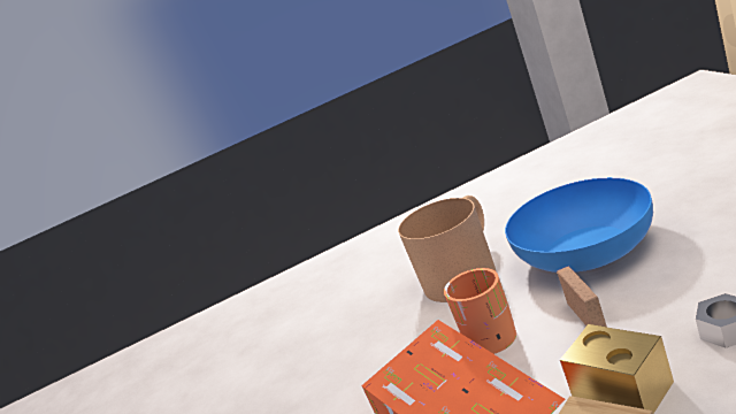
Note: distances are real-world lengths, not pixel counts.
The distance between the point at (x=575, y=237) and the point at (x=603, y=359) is 27 centimetres.
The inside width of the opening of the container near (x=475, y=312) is 5 centimetres.
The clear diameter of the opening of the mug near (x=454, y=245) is 8 centimetres.
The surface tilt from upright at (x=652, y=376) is 0 deg.
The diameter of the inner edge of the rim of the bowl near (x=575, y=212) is 15 centimetres.
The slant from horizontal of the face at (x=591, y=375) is 90 deg.
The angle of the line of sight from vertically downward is 69 deg.
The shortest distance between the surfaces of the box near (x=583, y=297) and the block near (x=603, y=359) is 4 centimetres.
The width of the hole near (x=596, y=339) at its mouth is 2 centimetres.
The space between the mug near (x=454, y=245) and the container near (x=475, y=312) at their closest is 6 centimetres.
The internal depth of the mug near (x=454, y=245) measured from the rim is 8 centimetres.
